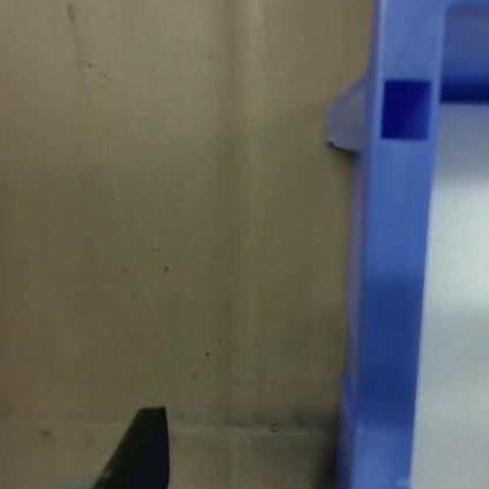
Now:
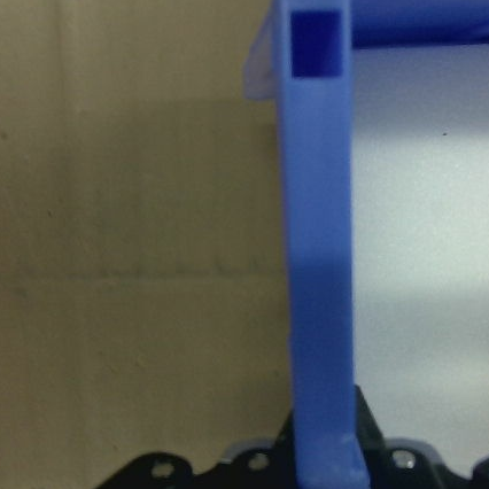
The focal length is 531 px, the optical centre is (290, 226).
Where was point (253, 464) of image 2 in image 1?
on the gripper
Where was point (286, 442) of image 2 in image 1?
on the gripper
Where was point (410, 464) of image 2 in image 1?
on the gripper
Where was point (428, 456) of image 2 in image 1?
on the gripper
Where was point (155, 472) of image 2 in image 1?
on the gripper
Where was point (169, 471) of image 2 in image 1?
on the gripper
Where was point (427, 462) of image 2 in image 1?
on the gripper
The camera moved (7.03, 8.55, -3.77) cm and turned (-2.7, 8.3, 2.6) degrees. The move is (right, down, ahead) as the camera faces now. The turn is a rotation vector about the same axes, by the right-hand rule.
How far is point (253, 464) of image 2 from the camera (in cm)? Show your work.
In image 1: it moves with the camera, so can't triangulate
Estimated depth: about 11.3 cm
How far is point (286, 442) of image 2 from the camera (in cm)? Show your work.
In image 1: it moves with the camera, so can't triangulate
Estimated depth: about 12.3 cm
